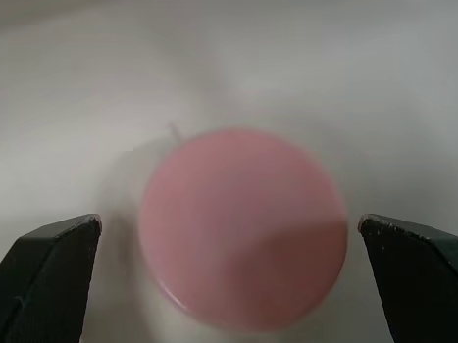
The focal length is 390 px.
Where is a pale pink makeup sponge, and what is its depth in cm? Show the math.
Pixel: (242, 217)
Edge pixels: (139, 230), (346, 230)
Apparent span = 346 - 139 = 207 px
Physical span ≈ 5.2 cm
Depth = focal length · physical span / apparent span = 390 · 5.2 / 207 = 9.8 cm
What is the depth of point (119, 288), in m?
0.105
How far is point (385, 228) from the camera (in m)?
0.085
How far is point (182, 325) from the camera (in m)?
0.102
